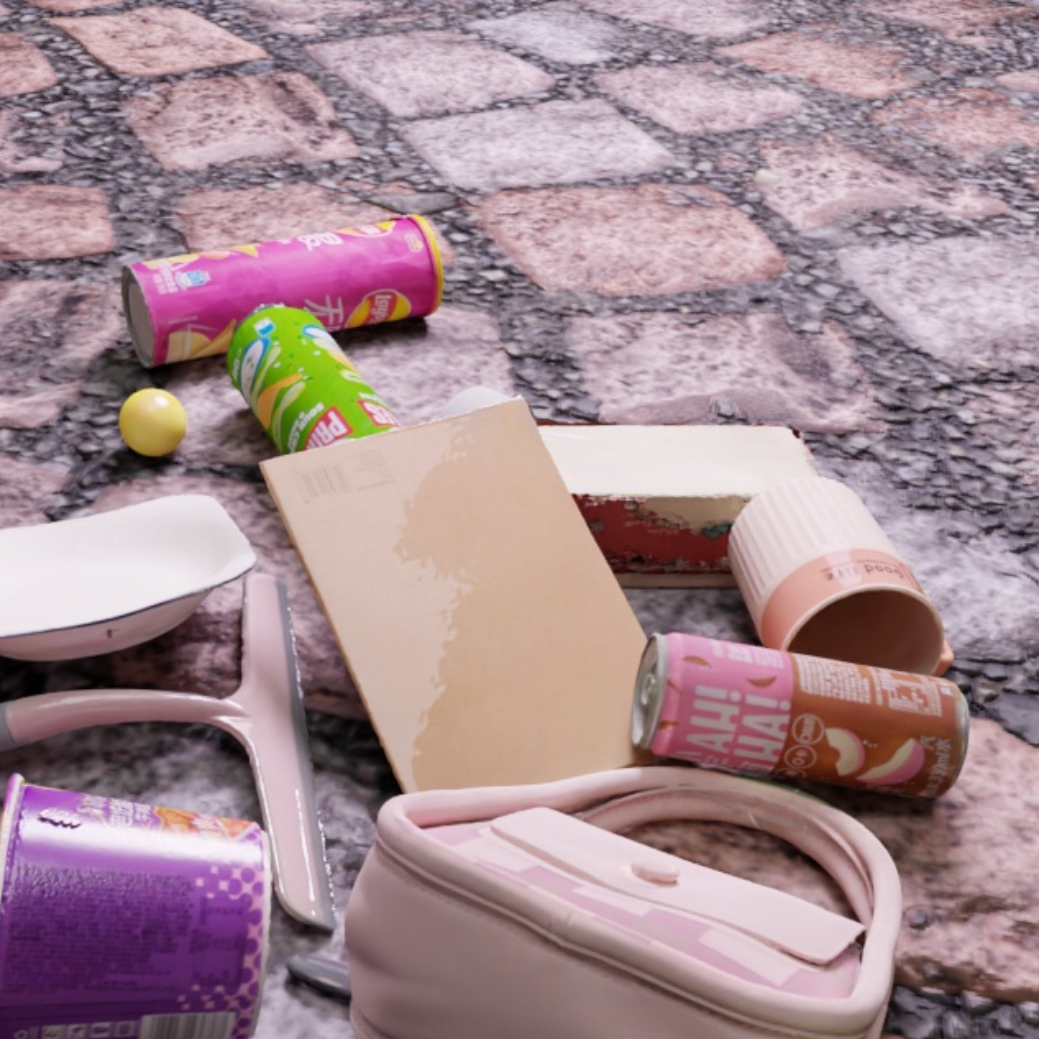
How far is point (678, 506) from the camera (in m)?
0.807
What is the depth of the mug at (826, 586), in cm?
77.9
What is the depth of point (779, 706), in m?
0.671
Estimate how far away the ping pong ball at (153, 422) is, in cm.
90.8
